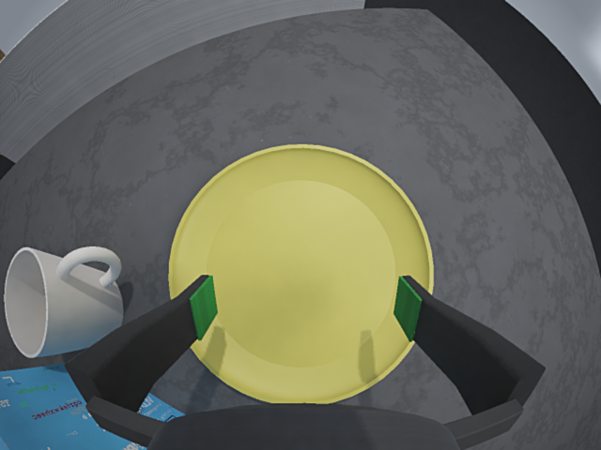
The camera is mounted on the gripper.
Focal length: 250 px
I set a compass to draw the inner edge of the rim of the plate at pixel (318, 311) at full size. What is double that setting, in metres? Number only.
0.189
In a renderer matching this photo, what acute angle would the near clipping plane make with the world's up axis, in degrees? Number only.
74
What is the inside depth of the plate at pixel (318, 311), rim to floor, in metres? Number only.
0.012
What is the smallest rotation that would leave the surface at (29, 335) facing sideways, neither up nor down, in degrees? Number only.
1
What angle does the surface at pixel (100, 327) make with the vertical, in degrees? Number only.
4
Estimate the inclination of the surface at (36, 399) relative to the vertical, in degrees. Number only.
0
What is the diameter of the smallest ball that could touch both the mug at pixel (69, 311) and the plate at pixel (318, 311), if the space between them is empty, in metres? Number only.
0.041
